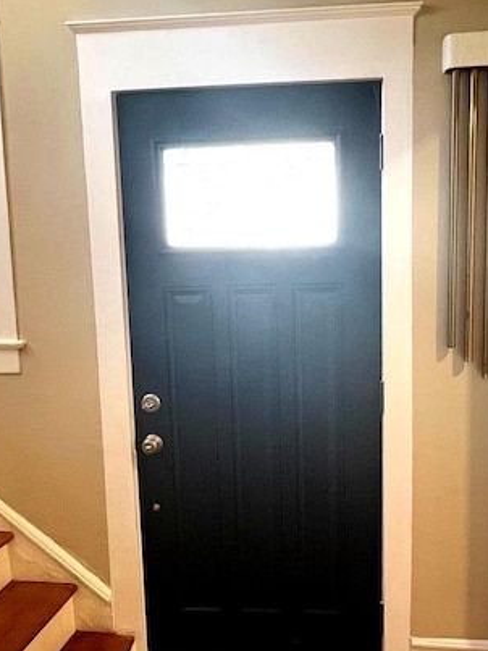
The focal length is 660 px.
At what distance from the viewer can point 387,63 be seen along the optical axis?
7.20ft

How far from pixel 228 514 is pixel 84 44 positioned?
1.70 m

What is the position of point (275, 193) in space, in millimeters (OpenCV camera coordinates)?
(116, -445, 2336)

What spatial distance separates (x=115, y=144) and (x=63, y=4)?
1.58ft

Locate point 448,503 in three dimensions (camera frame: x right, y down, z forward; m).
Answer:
(0.72, 0.63, 2.22)

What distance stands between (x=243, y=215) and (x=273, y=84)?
43 centimetres

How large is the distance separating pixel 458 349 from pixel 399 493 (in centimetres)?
54

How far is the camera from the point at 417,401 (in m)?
2.23

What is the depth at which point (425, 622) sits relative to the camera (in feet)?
7.37

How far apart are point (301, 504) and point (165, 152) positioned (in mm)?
1341

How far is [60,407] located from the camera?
2.47m

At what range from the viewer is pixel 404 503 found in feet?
7.34

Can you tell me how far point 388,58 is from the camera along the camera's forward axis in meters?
2.19

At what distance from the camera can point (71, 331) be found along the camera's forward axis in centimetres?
244

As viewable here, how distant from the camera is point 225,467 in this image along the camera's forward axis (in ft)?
7.87

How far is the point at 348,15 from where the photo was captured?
2.21 meters

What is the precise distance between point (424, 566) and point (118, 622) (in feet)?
3.83

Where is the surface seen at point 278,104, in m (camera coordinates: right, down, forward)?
(0.13, -0.73, 2.32)
